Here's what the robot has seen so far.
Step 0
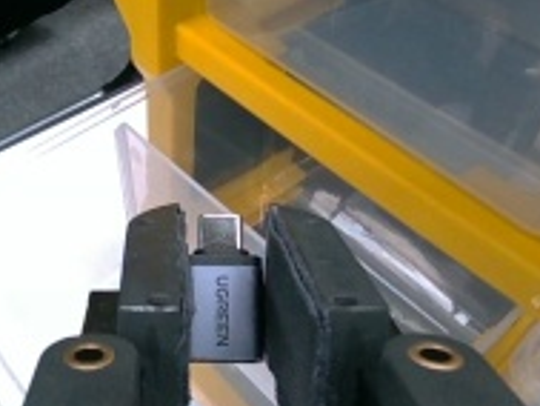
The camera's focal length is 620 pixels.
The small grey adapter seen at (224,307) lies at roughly 9.5 cm from the camera.
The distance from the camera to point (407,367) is 6.9 cm.
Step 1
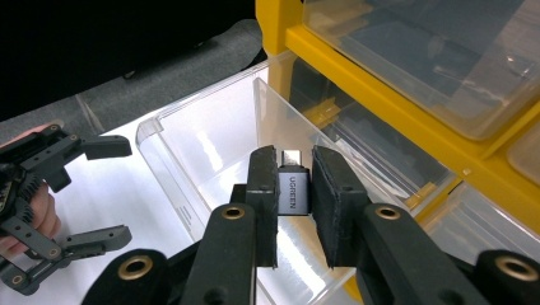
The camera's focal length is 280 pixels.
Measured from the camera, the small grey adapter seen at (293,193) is 9.4 cm away.
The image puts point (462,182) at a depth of 11.6 cm.
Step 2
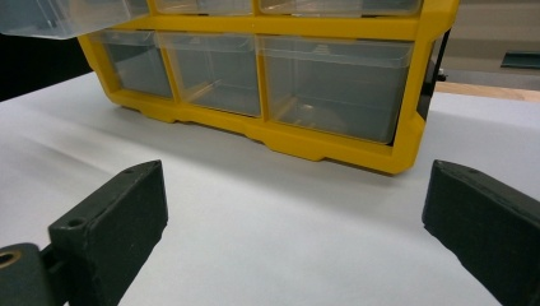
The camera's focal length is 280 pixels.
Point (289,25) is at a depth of 20.4 cm.
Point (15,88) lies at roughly 105.9 cm from the camera.
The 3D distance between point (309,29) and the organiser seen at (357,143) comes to 9.6 cm.
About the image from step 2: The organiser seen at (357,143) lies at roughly 22.8 cm from the camera.
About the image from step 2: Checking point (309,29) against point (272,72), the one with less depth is point (309,29).
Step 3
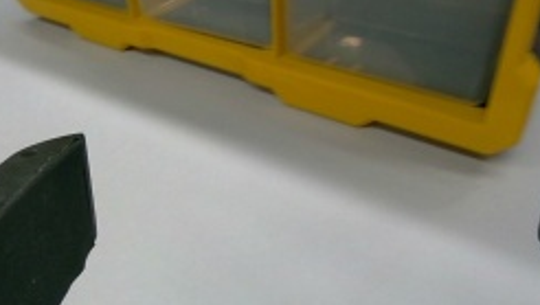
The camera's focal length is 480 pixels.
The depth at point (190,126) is 26.8 cm.
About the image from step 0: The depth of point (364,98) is 15.4 cm.
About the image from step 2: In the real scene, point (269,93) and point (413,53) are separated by 12.3 cm, point to point.
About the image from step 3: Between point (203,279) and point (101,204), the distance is 6.6 cm.
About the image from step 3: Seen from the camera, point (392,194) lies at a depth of 22.0 cm.
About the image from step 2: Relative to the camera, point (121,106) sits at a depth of 39.5 cm.
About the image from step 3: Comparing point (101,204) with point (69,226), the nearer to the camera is point (69,226).
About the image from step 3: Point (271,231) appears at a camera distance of 20.5 cm.
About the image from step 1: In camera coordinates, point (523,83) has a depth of 8.9 cm.
